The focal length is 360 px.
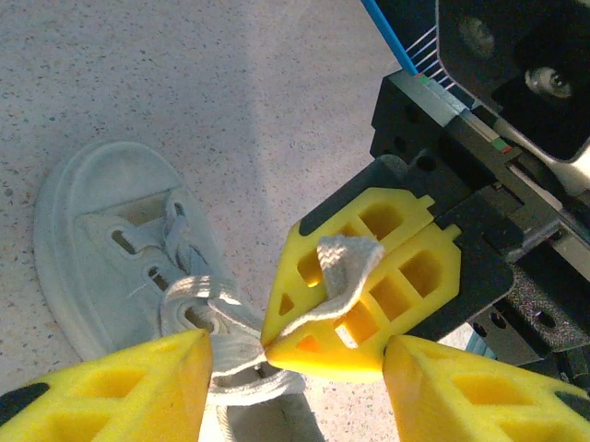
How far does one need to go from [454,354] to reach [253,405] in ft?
0.441

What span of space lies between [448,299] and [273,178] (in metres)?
0.278

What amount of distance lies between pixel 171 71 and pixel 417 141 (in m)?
0.282

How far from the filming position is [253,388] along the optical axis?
0.164 metres

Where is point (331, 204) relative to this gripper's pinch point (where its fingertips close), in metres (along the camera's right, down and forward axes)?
(0.010, -0.039, 0.017)

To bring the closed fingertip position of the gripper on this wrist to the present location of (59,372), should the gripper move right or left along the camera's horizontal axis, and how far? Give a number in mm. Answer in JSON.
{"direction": "left", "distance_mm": 46}

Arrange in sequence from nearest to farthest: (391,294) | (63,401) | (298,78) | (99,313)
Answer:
1. (63,401)
2. (391,294)
3. (99,313)
4. (298,78)

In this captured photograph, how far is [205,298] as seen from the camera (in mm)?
178

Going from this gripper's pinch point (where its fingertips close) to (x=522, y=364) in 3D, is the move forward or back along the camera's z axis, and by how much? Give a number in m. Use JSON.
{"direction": "forward", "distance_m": 0.034}

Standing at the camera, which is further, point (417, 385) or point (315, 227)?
point (315, 227)

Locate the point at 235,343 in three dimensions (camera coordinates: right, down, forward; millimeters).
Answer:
(-29, 60, 175)

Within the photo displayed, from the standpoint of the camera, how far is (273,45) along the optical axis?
0.443 meters

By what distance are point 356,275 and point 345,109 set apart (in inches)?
17.02

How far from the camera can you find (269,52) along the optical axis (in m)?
0.434

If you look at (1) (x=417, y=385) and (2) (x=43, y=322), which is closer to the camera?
(1) (x=417, y=385)

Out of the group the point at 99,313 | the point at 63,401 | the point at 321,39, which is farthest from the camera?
the point at 321,39

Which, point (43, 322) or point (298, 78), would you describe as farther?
point (298, 78)

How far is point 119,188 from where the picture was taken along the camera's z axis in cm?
20.8

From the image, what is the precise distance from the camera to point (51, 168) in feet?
0.773

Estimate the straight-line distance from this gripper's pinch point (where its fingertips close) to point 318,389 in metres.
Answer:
0.230

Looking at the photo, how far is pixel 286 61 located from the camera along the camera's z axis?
44.7cm

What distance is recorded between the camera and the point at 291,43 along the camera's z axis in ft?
1.547

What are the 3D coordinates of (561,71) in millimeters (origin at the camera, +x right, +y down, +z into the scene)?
(48, -27, 64)

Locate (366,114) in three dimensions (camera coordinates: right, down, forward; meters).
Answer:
(0.104, -0.154, 0.520)

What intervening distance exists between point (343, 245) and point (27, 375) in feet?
0.649

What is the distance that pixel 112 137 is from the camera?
0.269 meters
